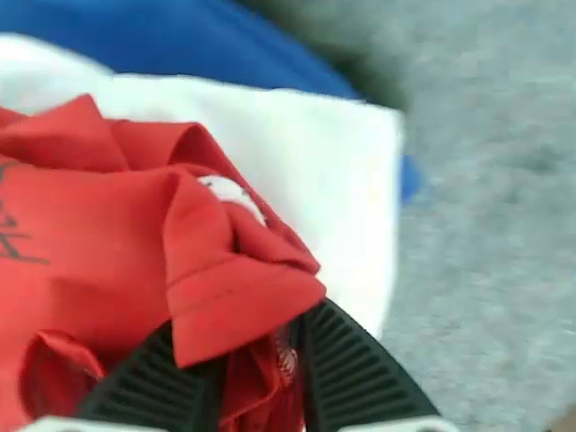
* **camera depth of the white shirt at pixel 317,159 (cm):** 13.4
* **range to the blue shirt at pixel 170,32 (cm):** 14.9
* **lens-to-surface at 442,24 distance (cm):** 18.9
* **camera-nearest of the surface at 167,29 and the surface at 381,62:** surface at 167,29
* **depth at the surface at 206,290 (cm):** 9.0
